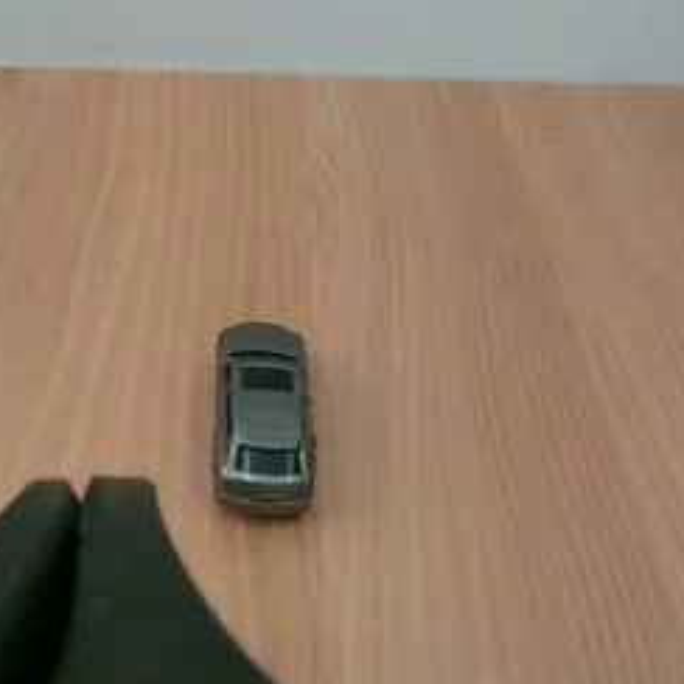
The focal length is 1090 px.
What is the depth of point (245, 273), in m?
0.367
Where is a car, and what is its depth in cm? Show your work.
Location: (264, 452)
Edge pixels: (217, 419), (309, 419)
Span in pixels = 309 - 217 = 92 px
Real span ~ 2.4 cm
Distance from the camera = focal length * real span / span in pixels = 1090 * 2.4 / 92 = 28.4 cm
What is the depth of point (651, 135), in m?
0.448
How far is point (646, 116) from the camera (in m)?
0.462
